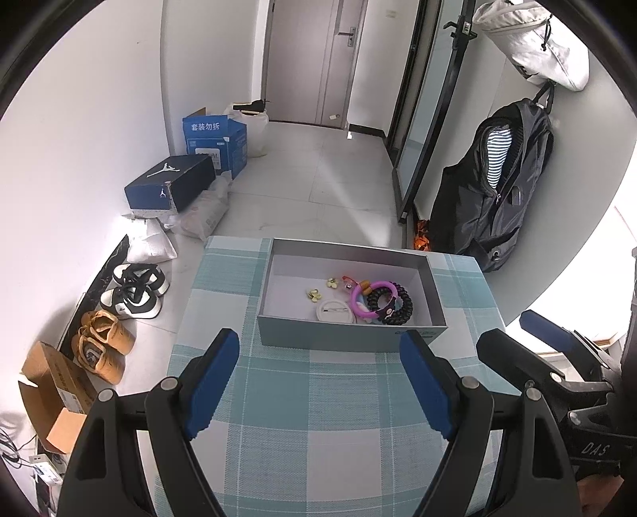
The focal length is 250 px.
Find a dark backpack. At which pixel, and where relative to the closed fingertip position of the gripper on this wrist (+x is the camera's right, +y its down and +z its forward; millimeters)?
[494, 191], offset (347, -192, 242)

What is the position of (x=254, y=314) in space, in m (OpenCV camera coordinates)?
(-0.072, 0.049, 0.267)

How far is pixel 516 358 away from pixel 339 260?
0.220 metres

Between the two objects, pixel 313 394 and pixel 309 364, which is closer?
pixel 313 394

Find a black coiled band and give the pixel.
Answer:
[406,307]

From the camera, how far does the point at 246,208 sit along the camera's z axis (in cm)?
108.0

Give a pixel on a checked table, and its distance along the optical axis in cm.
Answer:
[319, 418], 20.4 cm

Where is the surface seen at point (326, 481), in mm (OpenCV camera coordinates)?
(7, 191, 162)

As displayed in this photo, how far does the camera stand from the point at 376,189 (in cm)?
135.5

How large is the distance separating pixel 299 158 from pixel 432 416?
1.650 m

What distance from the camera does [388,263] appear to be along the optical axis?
0.285m

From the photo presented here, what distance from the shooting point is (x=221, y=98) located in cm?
131.3

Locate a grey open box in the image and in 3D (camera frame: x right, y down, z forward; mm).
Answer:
(378, 337), at (57, 63, 223)

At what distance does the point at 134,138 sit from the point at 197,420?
111.6 cm

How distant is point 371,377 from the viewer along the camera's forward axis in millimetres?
237

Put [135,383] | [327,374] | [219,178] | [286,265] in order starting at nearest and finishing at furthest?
1. [327,374]
2. [286,265]
3. [135,383]
4. [219,178]

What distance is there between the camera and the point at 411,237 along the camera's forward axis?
0.965m

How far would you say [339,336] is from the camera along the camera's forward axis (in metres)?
0.222

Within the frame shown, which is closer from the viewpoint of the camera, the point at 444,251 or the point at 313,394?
the point at 313,394

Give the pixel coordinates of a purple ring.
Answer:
(368, 287)

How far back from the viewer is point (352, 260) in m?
0.282

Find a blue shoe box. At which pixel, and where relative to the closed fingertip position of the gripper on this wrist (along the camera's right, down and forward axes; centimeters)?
(171, 183), offset (-51.4, -34.4, 58.2)

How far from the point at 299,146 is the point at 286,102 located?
0.768 m
